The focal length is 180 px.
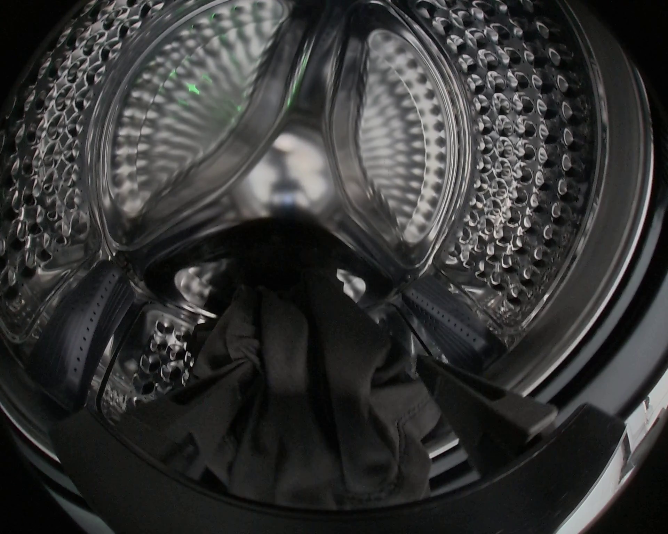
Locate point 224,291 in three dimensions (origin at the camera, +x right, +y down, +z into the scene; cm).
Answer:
(-15.1, 3.5, 22.6)

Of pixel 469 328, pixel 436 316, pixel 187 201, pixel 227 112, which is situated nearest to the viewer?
pixel 227 112

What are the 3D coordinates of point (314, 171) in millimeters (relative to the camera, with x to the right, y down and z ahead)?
(-19, -98, 171)

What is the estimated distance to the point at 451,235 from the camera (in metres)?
0.267

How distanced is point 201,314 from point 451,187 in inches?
17.11

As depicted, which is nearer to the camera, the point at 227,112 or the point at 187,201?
the point at 227,112

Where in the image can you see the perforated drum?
[529, 139]

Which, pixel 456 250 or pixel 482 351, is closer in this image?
pixel 482 351

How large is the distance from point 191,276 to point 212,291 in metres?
0.034

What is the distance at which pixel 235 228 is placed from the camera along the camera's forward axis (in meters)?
0.172

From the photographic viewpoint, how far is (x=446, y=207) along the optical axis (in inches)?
10.24

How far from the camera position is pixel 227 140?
12.9 centimetres

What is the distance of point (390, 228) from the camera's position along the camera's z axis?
0.808 ft

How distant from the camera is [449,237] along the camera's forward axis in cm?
27.0

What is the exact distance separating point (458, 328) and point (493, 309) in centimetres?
6.9

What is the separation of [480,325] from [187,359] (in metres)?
0.370

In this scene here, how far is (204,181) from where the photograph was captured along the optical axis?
13.9cm

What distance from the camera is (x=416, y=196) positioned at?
0.796 feet
